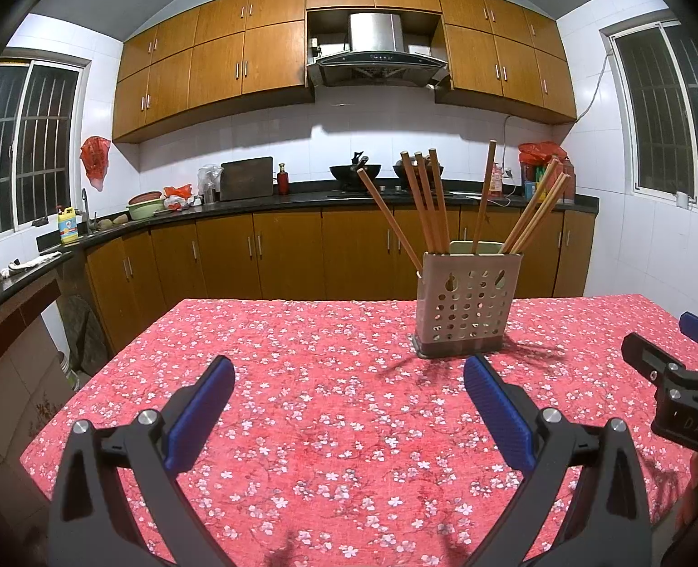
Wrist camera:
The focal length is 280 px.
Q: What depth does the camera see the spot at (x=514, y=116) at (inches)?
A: Maybe 65.1 inches.
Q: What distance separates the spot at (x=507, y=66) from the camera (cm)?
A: It's roughly 121.8 centimetres from the lens.
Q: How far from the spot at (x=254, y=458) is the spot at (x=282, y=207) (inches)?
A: My estimate is 52.8 inches.
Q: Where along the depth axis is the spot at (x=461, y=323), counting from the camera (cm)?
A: Roughly 33.3 centimetres from the viewpoint.
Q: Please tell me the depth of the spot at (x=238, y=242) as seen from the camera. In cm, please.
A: I'd say 146.1 centimetres.
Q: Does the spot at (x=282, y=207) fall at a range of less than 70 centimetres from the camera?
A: Nope.
